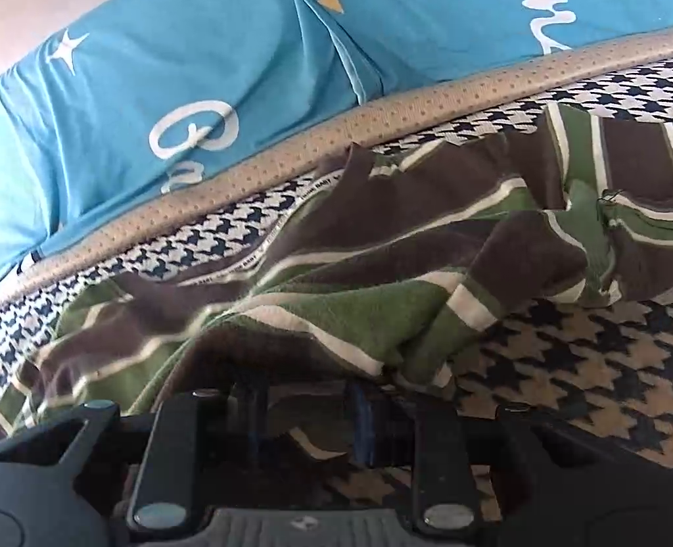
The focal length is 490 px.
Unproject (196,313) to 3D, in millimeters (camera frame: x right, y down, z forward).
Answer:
(-75, 22, 256)

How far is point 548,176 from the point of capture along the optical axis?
232mm

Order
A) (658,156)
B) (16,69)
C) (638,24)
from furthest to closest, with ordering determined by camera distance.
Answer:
(16,69) → (638,24) → (658,156)

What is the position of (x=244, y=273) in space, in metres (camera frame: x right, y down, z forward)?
(-0.052, 0.000, 0.275)

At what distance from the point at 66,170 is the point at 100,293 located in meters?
0.14

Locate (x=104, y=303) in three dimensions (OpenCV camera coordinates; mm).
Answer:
(-144, 20, 282)

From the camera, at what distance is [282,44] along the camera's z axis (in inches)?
12.52

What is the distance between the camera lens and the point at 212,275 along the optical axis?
0.935 ft

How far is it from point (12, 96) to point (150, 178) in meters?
0.16

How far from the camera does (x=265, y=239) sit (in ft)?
0.95

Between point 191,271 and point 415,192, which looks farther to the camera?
point 191,271

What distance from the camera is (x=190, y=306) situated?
0.26 meters

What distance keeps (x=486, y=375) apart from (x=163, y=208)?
0.871 feet

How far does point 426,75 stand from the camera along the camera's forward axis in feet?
1.05

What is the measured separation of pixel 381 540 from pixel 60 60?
0.41m

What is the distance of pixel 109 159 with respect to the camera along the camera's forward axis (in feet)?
1.19

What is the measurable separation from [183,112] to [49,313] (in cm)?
19.3

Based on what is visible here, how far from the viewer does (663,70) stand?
10.41 inches

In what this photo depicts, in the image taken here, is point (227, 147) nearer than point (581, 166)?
No

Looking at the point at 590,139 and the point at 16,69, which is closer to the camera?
the point at 590,139

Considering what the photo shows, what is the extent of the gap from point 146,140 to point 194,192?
0.06 metres

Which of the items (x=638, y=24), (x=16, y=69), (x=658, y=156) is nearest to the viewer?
(x=658, y=156)

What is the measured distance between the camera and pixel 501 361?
193 mm
